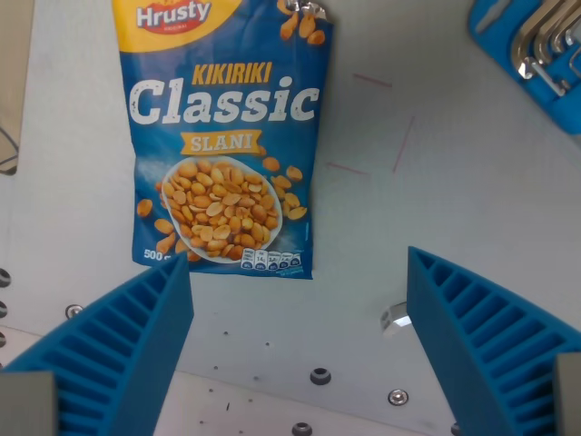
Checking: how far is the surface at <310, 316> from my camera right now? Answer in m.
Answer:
Approx. 0.543 metres
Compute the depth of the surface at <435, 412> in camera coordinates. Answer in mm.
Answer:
Approx. 593 millimetres
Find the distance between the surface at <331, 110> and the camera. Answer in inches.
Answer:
Approx. 17.8 inches
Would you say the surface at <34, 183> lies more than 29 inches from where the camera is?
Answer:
No
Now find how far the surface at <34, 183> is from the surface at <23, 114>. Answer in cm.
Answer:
Approx. 6.1 centimetres
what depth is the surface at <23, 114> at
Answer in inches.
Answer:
Approx. 18.2 inches
